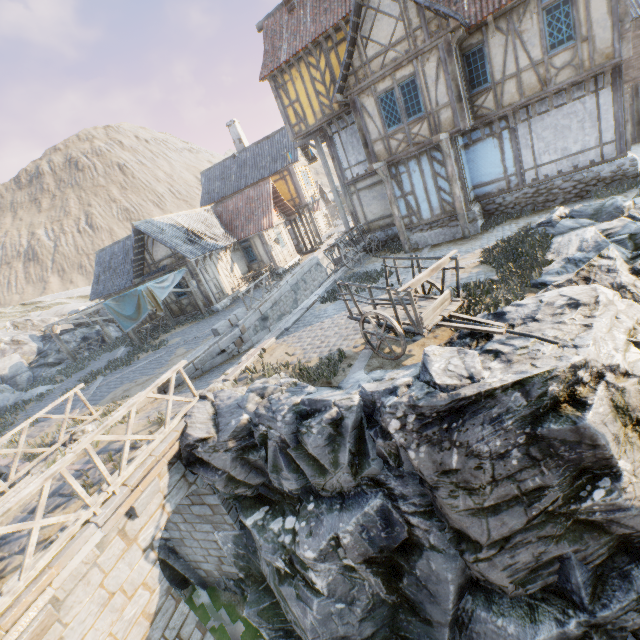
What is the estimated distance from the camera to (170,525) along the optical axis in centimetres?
959

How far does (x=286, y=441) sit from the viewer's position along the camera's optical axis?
6516mm

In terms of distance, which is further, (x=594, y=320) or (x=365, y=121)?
(x=365, y=121)

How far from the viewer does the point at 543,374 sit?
14.9 ft

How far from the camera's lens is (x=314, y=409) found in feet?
20.7

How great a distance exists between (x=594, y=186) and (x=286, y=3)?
52.8 ft

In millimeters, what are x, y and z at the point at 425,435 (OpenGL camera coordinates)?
(1710, -1872, -5188)

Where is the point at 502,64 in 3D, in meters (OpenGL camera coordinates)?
(6.53, 9.14, -11.45)

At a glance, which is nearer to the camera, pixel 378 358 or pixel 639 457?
pixel 639 457

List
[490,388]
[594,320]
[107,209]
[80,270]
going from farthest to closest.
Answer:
[107,209] > [80,270] > [594,320] > [490,388]

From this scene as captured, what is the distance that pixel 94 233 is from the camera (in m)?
72.7

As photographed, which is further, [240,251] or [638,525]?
[240,251]

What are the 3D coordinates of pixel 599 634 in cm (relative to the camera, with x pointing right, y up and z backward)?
(486, -547, -556)

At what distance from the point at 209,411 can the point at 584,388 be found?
23.7ft

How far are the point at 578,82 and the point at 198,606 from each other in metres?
21.6

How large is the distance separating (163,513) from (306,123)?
1709 cm

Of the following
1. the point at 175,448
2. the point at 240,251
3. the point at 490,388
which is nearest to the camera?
the point at 490,388

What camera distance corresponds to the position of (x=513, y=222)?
12953 millimetres

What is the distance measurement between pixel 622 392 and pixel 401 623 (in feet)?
20.2

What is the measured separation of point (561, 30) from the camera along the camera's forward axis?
10.4m

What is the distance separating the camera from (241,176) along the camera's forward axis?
27016 mm

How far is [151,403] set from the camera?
34.4ft

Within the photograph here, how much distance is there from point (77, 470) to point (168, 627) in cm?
391
